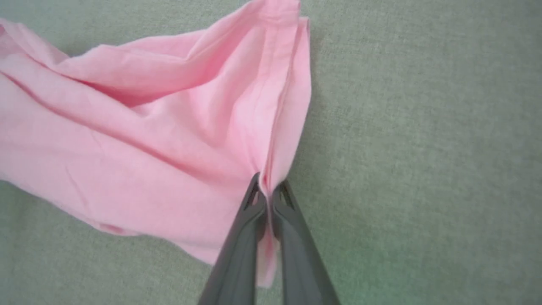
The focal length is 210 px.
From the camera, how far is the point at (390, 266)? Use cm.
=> 9.6cm
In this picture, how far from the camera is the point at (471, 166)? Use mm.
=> 101mm
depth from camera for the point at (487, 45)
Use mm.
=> 119mm
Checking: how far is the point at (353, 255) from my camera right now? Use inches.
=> 3.9in
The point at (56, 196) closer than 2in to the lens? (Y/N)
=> N
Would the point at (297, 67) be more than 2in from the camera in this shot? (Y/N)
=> Y
